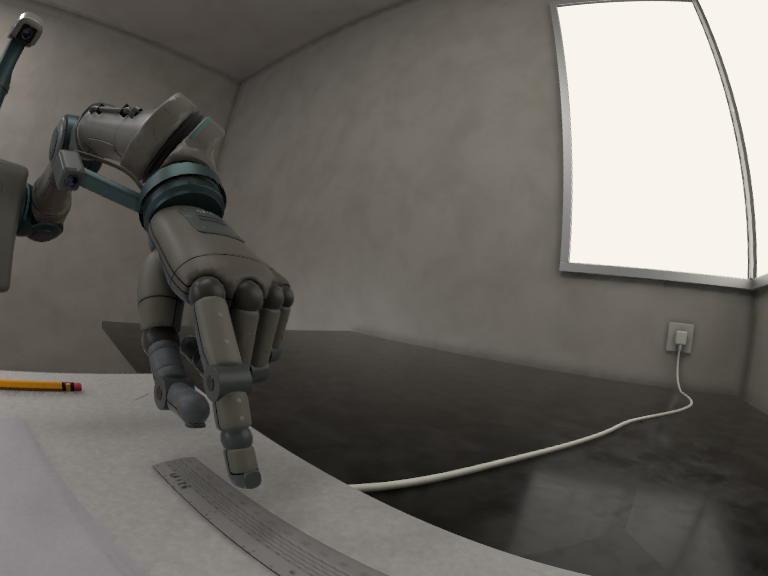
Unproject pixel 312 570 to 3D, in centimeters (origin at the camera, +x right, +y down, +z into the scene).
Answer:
(-2.7, 10.8, 10.5)

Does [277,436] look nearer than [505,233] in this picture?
Yes

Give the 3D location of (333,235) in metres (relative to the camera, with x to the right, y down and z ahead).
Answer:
(-0.233, -0.242, 1.624)

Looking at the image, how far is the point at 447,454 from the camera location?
34.6 cm

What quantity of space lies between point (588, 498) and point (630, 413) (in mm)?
393

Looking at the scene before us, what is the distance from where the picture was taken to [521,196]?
3.686ft

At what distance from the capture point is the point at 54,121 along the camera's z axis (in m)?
1.404

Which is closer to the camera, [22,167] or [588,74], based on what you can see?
[22,167]

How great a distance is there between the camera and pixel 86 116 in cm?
29.1

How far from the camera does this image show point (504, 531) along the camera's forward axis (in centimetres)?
20.5

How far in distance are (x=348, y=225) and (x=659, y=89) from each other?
138.4cm

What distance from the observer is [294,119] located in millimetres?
1942

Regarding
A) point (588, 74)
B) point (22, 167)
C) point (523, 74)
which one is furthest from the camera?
point (523, 74)

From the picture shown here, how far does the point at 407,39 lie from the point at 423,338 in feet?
4.753

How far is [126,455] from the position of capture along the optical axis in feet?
0.493

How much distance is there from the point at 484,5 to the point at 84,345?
3.034m

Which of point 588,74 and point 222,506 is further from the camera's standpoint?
point 588,74

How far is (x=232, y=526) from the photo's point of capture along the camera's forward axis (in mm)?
121

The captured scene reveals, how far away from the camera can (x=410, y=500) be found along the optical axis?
24.7 cm

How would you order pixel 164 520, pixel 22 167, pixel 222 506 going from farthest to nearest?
pixel 22 167 → pixel 222 506 → pixel 164 520

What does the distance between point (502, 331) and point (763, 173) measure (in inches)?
38.72

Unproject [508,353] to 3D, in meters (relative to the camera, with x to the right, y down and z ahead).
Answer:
(0.406, 0.213, 1.103)

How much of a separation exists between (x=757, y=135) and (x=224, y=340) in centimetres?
126.0
